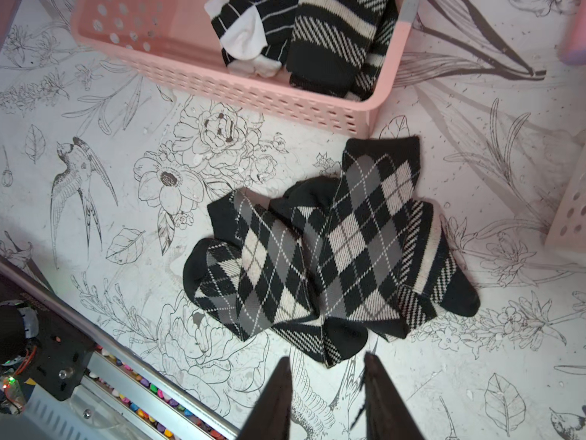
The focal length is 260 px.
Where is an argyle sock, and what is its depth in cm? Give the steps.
Location: (335, 27)
Edges: (292, 34), (368, 49)
Apparent size = √((368 - 292)² + (49 - 34)²) = 77 px
Physical size ≈ 7.2 cm
Depth = focal length × physical size / apparent size = 260 × 7.2 / 77 = 24.3 cm
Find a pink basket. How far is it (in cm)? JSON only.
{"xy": [159, 35], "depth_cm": 29.8}
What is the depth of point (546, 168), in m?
0.236
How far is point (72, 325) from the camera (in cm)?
30.9
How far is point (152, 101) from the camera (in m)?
0.310
